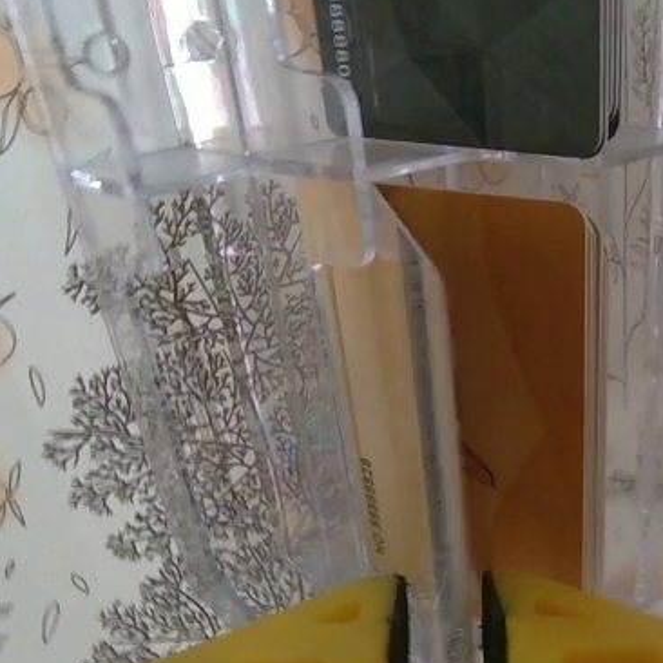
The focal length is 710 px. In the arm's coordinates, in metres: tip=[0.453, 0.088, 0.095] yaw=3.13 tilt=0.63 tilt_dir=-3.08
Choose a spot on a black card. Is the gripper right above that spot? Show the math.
Black card: pixel (470, 13)
Spot straight below the gripper: (223, 393)
Gap right in the picture ≈ 0.020 m
Gap up in the picture ≈ 0.072 m
Picture right, in the arm's axes = (cos(yaw), sin(yaw)) = (cos(3.13), sin(3.13)) = (-1.000, 0.012)
Picture up, in the arm's axes = (-sin(yaw), cos(yaw)) = (-0.012, -1.000)
Move = gap right * picture right + gap up * picture up = 0.020 * (-1.000, 0.012) + 0.072 * (-0.012, -1.000) = (-0.021, -0.072) m
New position = tip + move = (0.453, 0.088) + (-0.021, -0.072) = (0.432, 0.016) m
Length of the move = sqrt((-0.021)^2 + (-0.072)^2) = 0.075 m
Lined up (within 0.02 m)? 0.075 >= 0.02, so no
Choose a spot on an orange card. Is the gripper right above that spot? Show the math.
Orange card: pixel (515, 393)
Spot straight below the gripper: (223, 393)
Gap right in the picture ≈ 0.022 m
Gap up in the picture ≈ 0.021 m
Picture right, in the arm's axes = (cos(yaw), sin(yaw)) = (cos(3.13), sin(3.13)) = (-1.000, 0.012)
Picture up, in the arm's axes = (-sin(yaw), cos(yaw)) = (-0.012, -1.000)
Move = gap right * picture right + gap up * picture up = 0.022 * (-1.000, 0.012) + 0.021 * (-0.012, -1.000) = (-0.022, -0.021) m
New position = tip + move = (0.453, 0.088) + (-0.022, -0.021) = (0.431, 0.067) m
Length of the move = sqrt((-0.022)^2 + (-0.021)^2) = 0.030 m
Lined up (within 0.02 m)? 0.030 >= 0.02, so no
